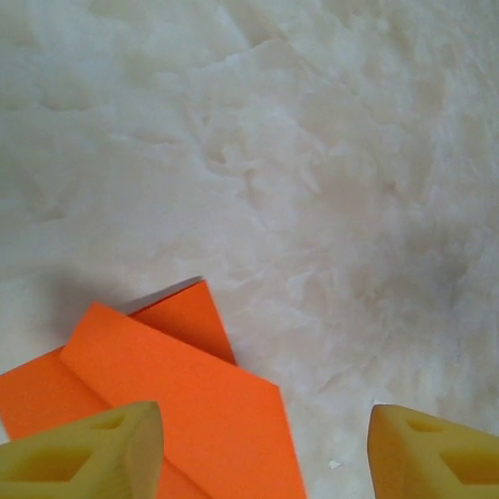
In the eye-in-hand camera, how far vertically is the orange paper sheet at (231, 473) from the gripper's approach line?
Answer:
0.091 m down
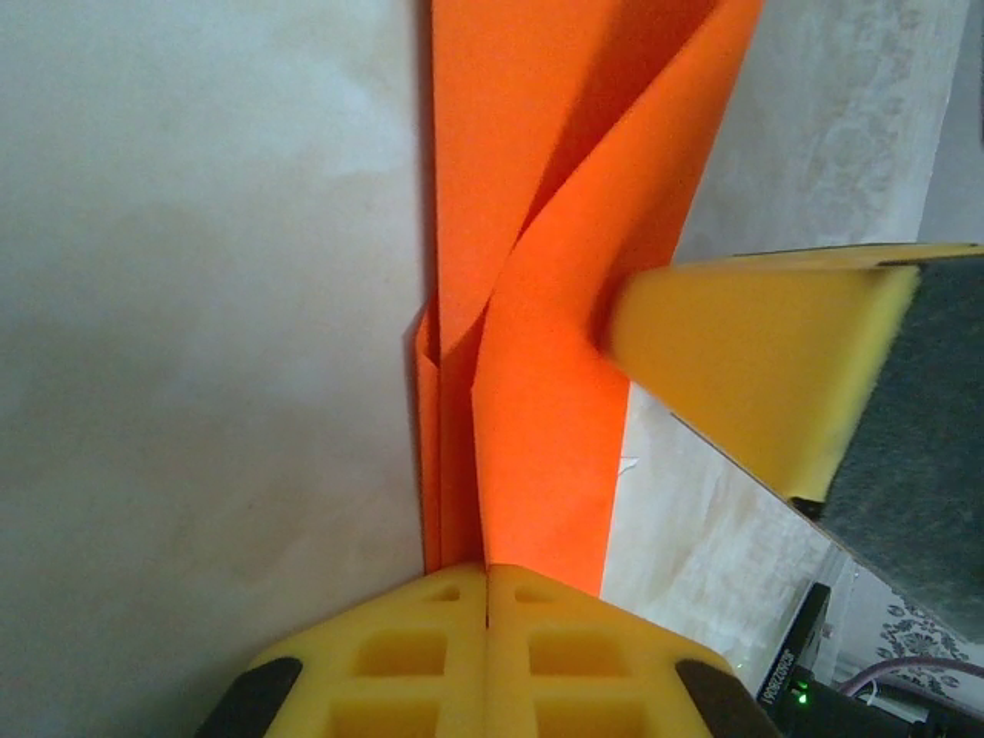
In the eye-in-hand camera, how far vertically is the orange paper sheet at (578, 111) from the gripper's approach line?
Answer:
0.068 m up
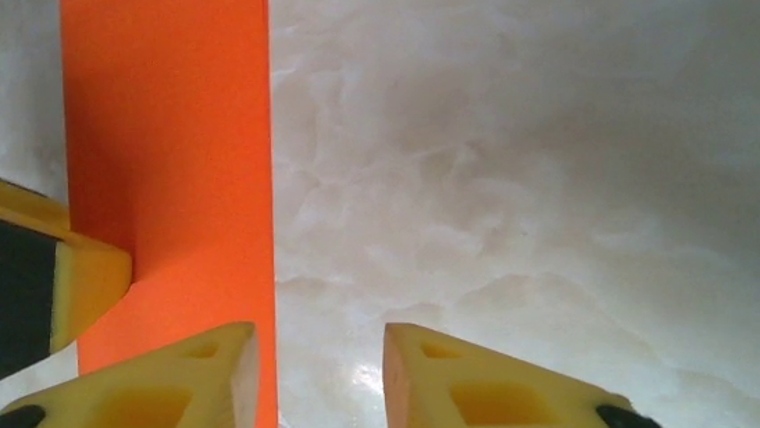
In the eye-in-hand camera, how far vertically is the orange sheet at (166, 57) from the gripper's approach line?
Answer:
0.015 m up
